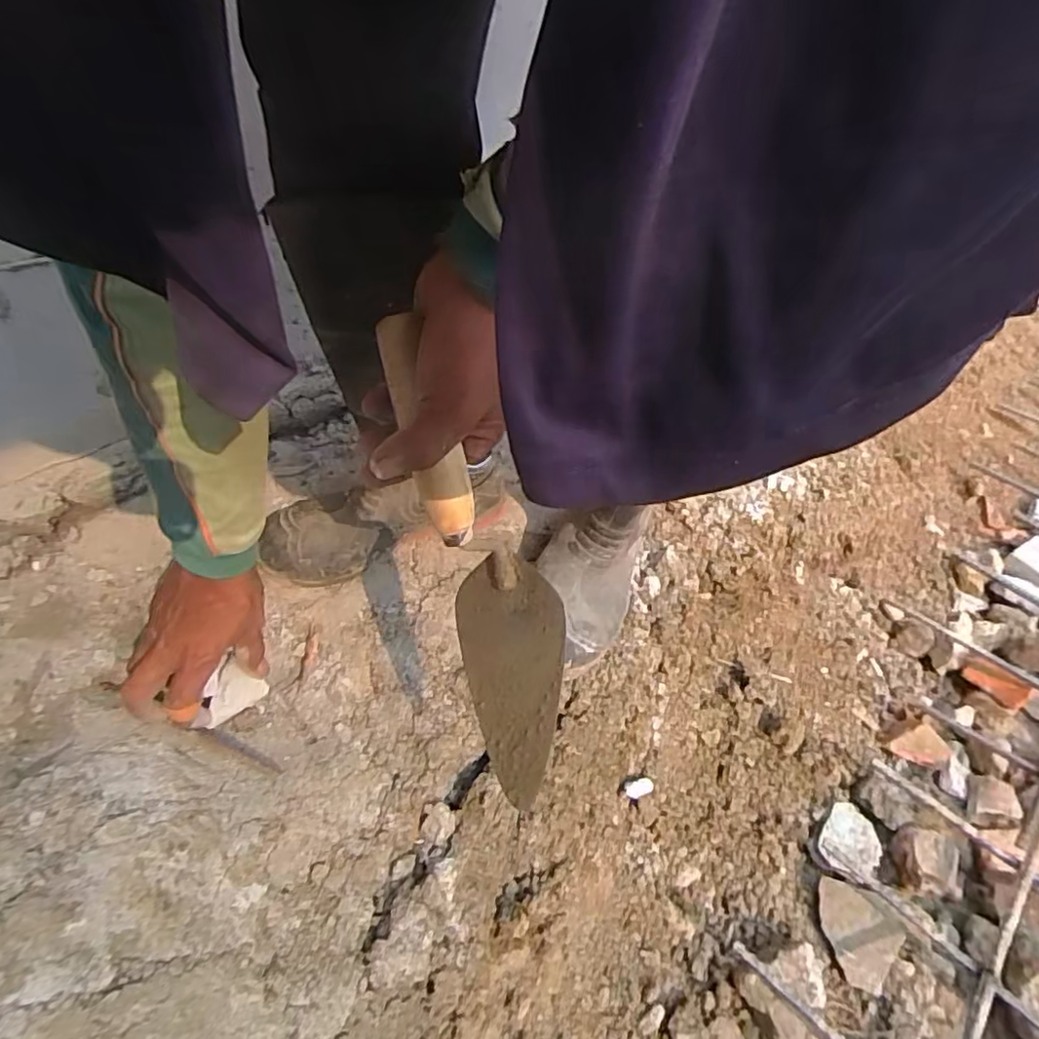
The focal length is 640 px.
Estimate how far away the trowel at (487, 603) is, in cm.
40.2
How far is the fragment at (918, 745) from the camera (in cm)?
84.4
